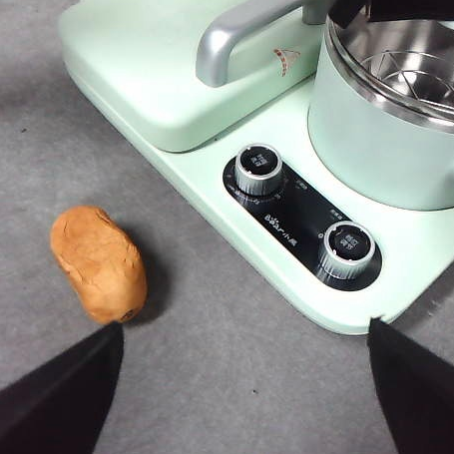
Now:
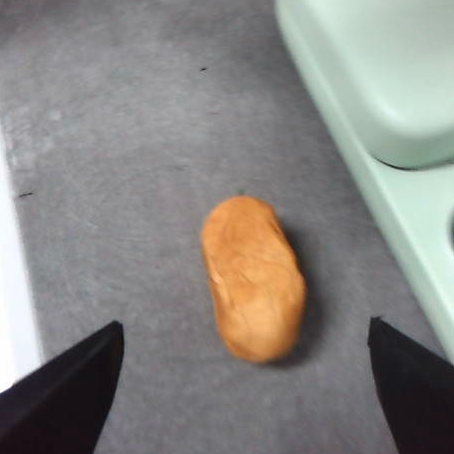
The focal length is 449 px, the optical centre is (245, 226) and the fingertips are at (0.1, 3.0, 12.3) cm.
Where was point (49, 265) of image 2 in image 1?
out of view
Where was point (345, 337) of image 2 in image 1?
[188, 285]
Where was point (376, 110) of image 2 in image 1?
[150, 119]
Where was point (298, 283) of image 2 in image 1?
[132, 250]
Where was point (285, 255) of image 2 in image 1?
[117, 235]
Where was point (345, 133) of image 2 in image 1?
[144, 144]
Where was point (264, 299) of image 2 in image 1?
[108, 268]
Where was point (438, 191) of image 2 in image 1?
[213, 160]
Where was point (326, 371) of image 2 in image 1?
[179, 312]
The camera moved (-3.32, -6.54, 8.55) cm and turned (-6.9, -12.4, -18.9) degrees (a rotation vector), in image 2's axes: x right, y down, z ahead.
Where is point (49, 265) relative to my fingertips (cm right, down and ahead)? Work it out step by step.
Match in image 1: out of view, so can't triangulate
Depth: about 28.3 cm
Right of the camera = (x - centre x) * depth / focal length = (49 - 245) * 28.3 / 449 = -12.4 cm
Down from the camera = (y - centre y) * depth / focal length = (265 - 226) * 28.3 / 449 = 2.5 cm
From the fingertips = (right, down, depth) - fingertips = (-12.4, 2.5, 28.3) - (0.1, 3.0, 12.3) = (-12.5, -0.5, 16.0) cm
Between the fingers? no
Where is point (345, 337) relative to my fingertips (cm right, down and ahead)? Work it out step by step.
Match in image 1: (188, 285)
Lens distortion: small
With the camera's turn undone = (188, 285) rotated by (6.9, 12.4, 18.9) degrees = (277, 226)
Parallax in y = 226 - 337 = -111 px
Pixels from centre = 226 - 226 = 0 px
Depth = (focal length * move down - pixels from centre * move ahead) / parallax = (449 * (-6.54) - 0 * 8.55) / (-111) = (-2936.46 - 0) / (-111) = -2936.46 / (-111) = 26.5 cm
Right of the camera = (x - centre x) * depth / focal length = (345 - 245) * 26.5 / 449 = 5.9 cm
Down from the camera = (y - centre y) * depth / focal length = (337 - 226) * 26.5 / 449 = 6.6 cm
From the fingertips = (right, down, depth) - fingertips = (5.9, 6.6, 26.5) - (0.1, 3.0, 12.3) = (5.8, 3.6, 14.2) cm
Between the fingers? no
